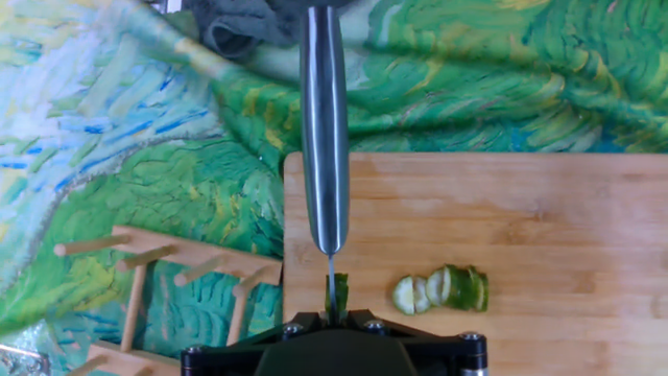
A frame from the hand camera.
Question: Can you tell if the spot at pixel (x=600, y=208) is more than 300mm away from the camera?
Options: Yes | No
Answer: Yes

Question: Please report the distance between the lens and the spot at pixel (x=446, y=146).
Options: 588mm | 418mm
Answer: 418mm

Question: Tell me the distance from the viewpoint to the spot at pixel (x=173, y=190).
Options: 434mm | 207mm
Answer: 434mm

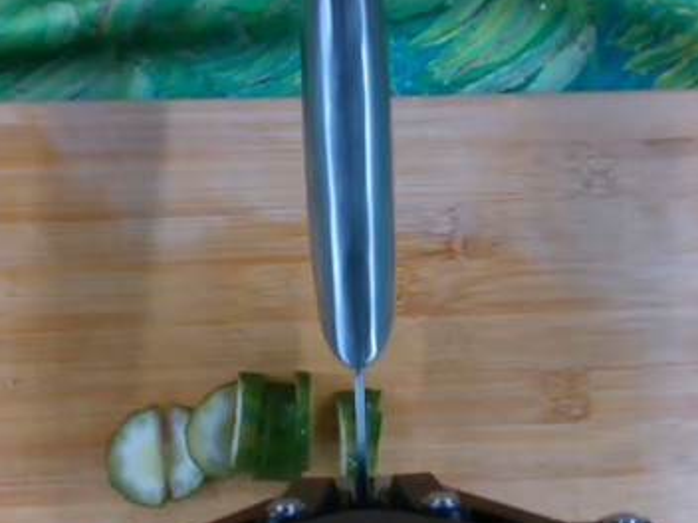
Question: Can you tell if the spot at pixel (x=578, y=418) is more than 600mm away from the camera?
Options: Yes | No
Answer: No

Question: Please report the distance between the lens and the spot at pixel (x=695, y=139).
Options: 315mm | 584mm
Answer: 315mm

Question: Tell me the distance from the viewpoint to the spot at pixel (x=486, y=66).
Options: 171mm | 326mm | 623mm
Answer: 326mm

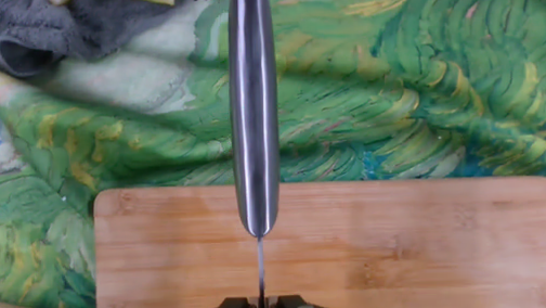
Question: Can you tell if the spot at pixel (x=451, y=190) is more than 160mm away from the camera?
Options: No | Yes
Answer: Yes

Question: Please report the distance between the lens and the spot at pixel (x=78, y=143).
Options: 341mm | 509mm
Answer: 341mm

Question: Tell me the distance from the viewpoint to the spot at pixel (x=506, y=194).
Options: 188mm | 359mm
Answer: 359mm

